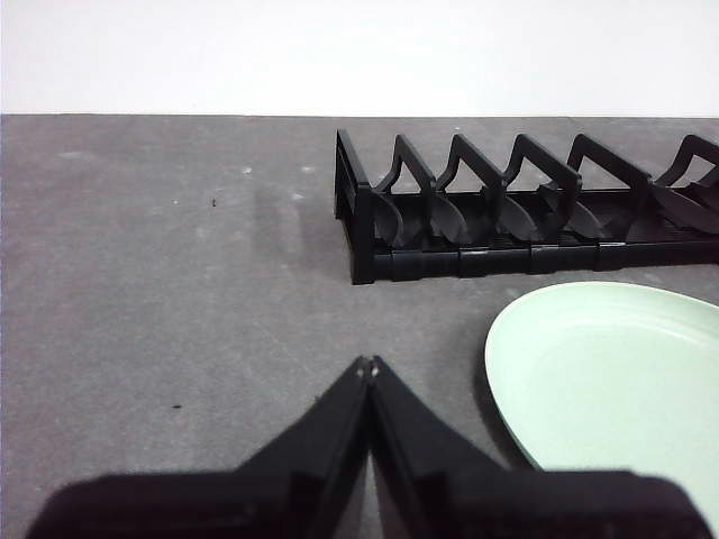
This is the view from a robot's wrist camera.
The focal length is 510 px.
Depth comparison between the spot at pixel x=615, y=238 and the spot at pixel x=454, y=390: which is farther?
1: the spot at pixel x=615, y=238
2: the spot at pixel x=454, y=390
1
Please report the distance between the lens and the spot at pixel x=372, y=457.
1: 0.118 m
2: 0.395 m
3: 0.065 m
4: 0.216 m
1
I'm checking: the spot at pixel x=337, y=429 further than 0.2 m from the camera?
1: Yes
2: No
2
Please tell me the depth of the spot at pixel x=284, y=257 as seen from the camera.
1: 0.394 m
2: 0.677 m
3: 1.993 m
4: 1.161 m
1
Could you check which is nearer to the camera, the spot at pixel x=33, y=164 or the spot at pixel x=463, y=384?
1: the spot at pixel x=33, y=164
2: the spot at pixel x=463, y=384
2
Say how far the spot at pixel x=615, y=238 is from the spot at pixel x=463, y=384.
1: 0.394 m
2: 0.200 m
2
